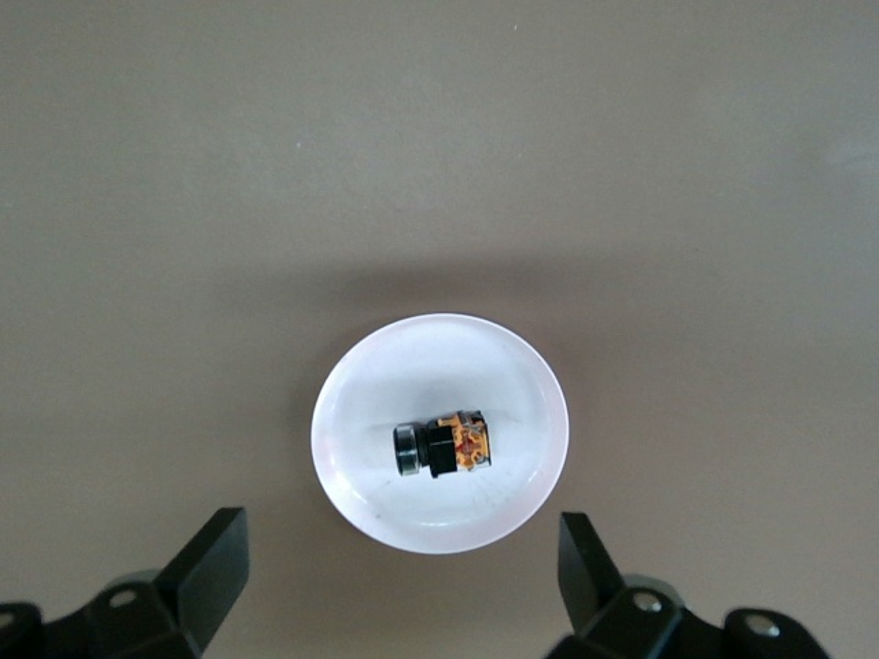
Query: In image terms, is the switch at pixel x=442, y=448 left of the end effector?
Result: no
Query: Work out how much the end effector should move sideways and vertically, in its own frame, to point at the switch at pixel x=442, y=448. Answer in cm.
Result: right 1.3, then down 4.4
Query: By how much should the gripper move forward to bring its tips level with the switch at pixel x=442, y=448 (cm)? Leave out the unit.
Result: 19.9
